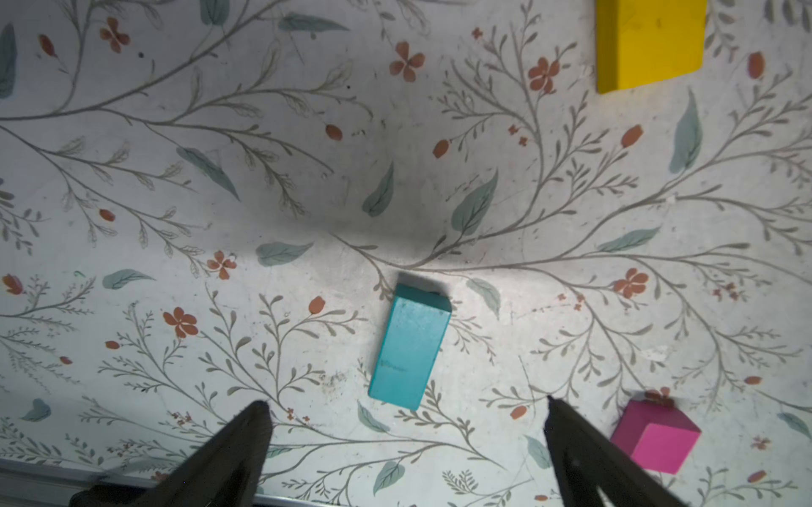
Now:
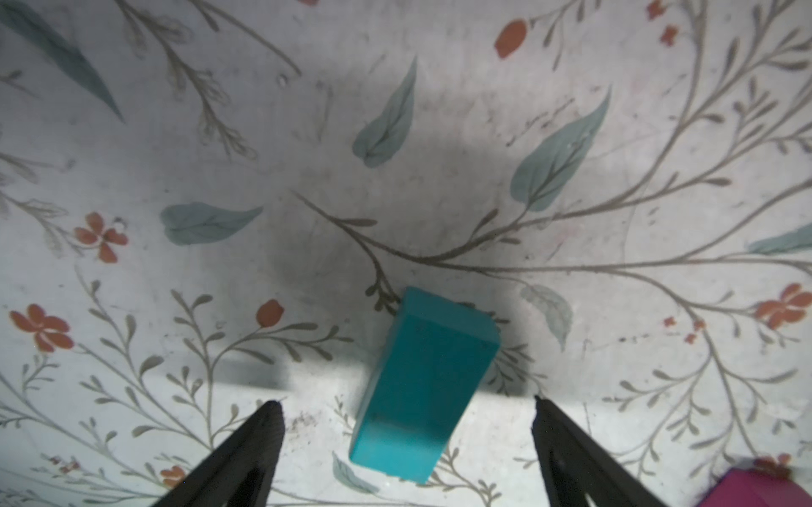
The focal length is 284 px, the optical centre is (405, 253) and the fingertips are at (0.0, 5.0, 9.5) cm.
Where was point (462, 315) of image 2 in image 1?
[431, 299]
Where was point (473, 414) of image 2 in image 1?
[447, 367]
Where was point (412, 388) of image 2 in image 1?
[403, 343]
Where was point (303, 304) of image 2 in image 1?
[336, 298]
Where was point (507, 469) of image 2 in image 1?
[475, 408]
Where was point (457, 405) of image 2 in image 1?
[431, 353]
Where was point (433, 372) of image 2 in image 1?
[414, 332]
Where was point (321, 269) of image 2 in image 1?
[347, 276]
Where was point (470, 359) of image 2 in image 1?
[437, 324]
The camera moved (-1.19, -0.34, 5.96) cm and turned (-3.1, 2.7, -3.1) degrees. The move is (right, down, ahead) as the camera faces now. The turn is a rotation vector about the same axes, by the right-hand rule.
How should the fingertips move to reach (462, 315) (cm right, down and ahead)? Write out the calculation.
Match in image 1: (431, 299)
Lens distortion: small
Without the rotation = (431, 299) rotated by (3.1, -2.7, 3.1) degrees = (415, 284)
Parallax in x = 415 - 462 = -47 px
Pixels from centre = 415 - 405 = 10 px
Depth = (focal length * move right - pixels from centre * move ahead) / parallax = (284 * (-1.19) - 10 * 5.96) / (-47) = (-337.96 - 59.6) / (-47) = -397.56 / (-47) = 8.5 cm
Right of the camera = (x - centre x) * depth / focal length = (462 - 405) * 8.5 / 284 = 1.7 cm
Down from the camera = (y - centre y) * depth / focal length = (315 - 253) * 8.5 / 284 = 1.9 cm
From the fingertips = (right, down, depth) - fingertips = (1.7, 1.9, 8.5) - (0.0, 5.0, 9.5) = (1.7, -3.1, -1.0) cm
Between the fingers? no
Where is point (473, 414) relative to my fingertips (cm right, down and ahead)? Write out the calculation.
Match in image 1: (447, 367)
Lens distortion: small
Without the rotation = (447, 367) rotated by (3.1, -2.7, 3.1) degrees = (427, 351)
Parallax in y = 351 - 414 = -63 px
Pixels from centre = 351 - 253 = 98 px
Depth = (focal length * move down - pixels from centre * move ahead) / parallax = (284 * (-0.34) - 98 * 5.96) / (-63) = (-96.56 - 584.08) / (-63) = -680.64 / (-63) = 10.8 cm
Right of the camera ~ 2.6 cm
Down from the camera ~ 5.7 cm
From the fingertips = (right, down, depth) - fingertips = (2.6, 5.7, 10.8) - (0.0, 5.0, 9.5) = (2.6, 0.7, 1.3) cm
Between the fingers? maybe
